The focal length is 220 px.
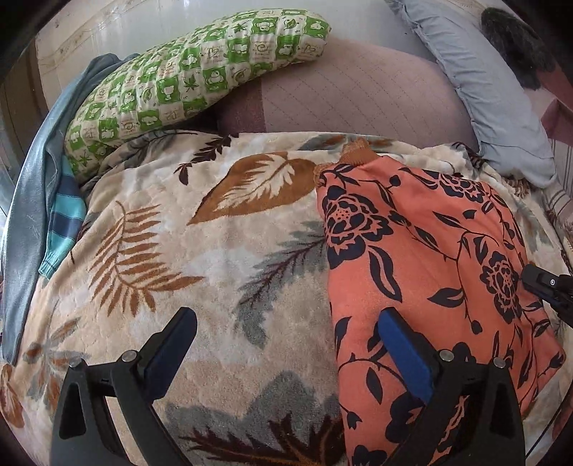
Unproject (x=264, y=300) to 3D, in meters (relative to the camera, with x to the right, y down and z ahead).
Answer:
(-0.017, 0.043, 0.172)

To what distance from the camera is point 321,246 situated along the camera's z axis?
0.202 m

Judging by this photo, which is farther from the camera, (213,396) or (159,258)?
(159,258)

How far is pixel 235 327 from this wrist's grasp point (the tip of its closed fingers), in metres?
0.054

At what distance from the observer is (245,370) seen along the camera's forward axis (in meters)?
0.137

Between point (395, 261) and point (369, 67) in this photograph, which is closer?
point (395, 261)

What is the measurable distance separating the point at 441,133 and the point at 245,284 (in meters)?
0.469

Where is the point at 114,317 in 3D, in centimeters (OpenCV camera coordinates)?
(-16.3, 6.7, 15.3)

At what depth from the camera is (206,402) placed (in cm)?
12.0

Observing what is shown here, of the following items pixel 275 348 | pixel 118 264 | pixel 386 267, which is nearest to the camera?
pixel 386 267

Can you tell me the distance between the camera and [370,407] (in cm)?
8.6

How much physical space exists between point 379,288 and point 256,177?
0.680 ft

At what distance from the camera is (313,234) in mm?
211

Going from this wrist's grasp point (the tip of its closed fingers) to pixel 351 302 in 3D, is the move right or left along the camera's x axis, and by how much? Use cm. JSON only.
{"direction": "right", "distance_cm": 3.9}

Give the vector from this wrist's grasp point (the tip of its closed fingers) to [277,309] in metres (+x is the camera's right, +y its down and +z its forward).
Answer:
(-0.007, 0.014, 0.037)

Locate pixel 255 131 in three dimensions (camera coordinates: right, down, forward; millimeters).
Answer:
(-55, -211, 359)

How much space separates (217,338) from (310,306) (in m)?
0.077

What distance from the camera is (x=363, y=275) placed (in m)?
0.126

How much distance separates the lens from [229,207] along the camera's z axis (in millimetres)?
239

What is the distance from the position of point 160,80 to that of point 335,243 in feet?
1.093

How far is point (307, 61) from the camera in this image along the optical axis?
274mm

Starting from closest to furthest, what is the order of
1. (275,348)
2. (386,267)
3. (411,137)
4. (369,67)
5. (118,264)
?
1. (386,267)
2. (275,348)
3. (118,264)
4. (369,67)
5. (411,137)

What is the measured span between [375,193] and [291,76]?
0.919 ft

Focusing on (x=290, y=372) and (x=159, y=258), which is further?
(x=159, y=258)

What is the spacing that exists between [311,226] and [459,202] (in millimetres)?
161

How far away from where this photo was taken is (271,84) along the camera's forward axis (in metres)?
0.302

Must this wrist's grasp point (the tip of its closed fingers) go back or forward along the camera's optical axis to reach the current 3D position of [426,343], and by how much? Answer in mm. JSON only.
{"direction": "back", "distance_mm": 57}
